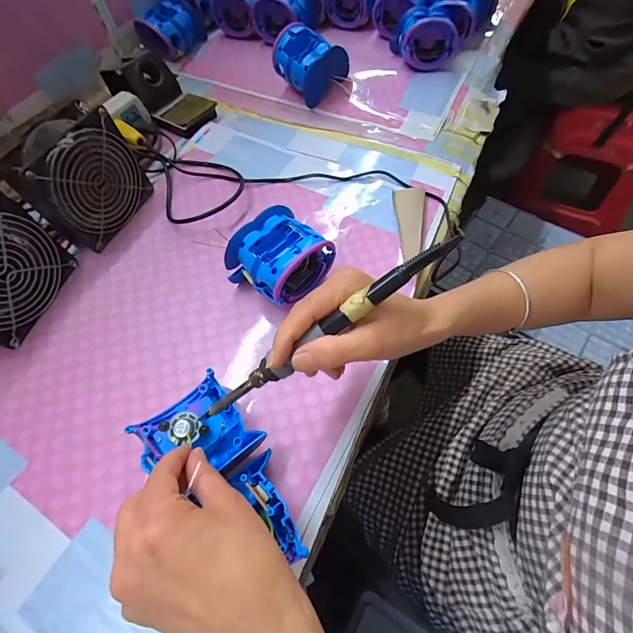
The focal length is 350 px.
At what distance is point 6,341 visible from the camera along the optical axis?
0.372 metres

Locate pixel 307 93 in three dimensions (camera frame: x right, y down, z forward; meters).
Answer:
(-0.013, -0.349, 0.537)

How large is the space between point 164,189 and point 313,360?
37.8 centimetres

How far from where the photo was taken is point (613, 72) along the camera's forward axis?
2.784ft

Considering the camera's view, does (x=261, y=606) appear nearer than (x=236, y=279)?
Yes

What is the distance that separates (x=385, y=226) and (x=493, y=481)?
30.9 centimetres

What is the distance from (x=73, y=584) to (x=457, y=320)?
355 millimetres

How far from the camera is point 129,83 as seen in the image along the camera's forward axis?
51.6 centimetres

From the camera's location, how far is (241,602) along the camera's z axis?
0.171 m

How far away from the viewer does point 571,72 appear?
83.8 centimetres

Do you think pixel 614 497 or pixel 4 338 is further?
pixel 4 338

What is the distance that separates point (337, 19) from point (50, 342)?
0.699m

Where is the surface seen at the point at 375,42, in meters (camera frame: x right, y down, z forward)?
(0.104, -0.481, 0.596)

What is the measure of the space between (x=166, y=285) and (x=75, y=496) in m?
0.214

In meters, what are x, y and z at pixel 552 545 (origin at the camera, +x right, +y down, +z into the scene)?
(0.184, 0.177, 0.263)

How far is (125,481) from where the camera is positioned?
1.005ft

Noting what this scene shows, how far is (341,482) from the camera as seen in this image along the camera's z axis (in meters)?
0.300

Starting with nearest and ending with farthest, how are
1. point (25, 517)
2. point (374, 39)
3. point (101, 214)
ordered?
point (25, 517), point (101, 214), point (374, 39)

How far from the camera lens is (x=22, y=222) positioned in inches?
14.02

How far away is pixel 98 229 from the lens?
16.58 inches

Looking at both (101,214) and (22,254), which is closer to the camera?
(22,254)

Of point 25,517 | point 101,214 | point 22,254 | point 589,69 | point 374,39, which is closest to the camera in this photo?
point 25,517

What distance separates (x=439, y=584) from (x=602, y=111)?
118.3 cm
